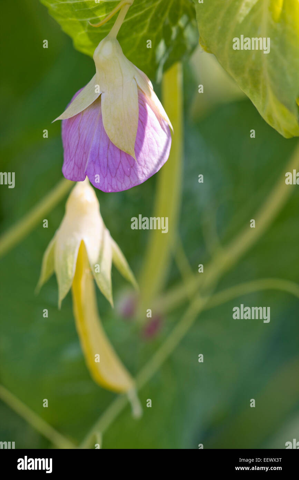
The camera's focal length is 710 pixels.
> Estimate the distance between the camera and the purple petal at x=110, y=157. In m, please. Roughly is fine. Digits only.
0.11
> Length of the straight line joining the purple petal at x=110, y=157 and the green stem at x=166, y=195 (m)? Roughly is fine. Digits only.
0.05
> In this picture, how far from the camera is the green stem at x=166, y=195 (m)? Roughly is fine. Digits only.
0.16
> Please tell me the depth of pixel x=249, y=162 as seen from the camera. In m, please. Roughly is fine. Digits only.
0.21
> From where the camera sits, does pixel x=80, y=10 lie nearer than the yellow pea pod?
yes
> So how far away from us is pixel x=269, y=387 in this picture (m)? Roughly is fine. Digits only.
0.21
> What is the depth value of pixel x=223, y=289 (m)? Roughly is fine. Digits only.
0.19
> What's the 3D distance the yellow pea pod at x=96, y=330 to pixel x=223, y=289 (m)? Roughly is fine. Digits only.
0.06
